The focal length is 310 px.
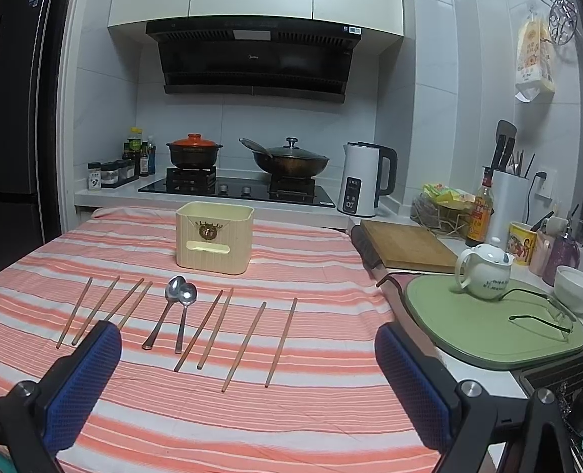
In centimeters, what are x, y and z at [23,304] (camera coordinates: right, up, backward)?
(-48.7, -13.3, -40.0)

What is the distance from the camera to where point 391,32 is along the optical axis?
3.345 ft

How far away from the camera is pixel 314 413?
1.099 ft

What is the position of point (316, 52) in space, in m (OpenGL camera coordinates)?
(0.136, 0.819, -1.205)

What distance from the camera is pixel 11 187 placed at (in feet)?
2.938

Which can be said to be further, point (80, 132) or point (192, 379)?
point (80, 132)

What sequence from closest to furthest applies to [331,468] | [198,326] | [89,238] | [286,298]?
[331,468] < [198,326] < [286,298] < [89,238]

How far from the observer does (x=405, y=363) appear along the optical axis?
9.2 cm

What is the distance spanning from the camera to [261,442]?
281 millimetres

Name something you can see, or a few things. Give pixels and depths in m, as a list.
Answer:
- green mat [489, 326]: 0.414 m
- white teapot [484, 272]: 0.482 m

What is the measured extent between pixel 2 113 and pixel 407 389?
1.532 m

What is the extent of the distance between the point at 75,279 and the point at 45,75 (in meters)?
0.850

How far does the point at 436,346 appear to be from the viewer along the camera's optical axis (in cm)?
38.8

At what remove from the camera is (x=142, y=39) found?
120.4cm

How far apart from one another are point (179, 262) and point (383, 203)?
0.918m

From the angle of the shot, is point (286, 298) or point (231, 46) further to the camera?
point (231, 46)

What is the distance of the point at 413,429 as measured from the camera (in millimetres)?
307

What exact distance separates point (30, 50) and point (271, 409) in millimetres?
1422
